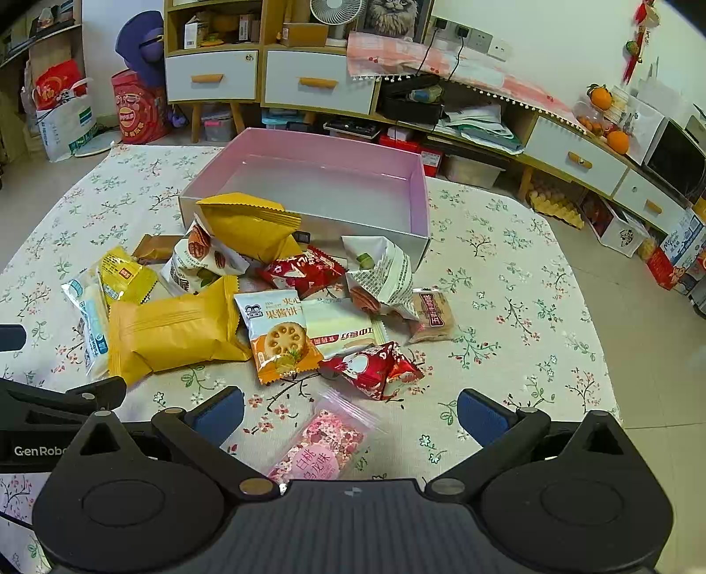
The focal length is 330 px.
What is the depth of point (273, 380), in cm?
21.1
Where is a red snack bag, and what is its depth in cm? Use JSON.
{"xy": [309, 272], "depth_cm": 26.7}
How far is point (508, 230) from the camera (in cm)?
41.9
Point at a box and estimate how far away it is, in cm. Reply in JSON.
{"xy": [616, 228], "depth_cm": 105.7}
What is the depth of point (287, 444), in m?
0.203
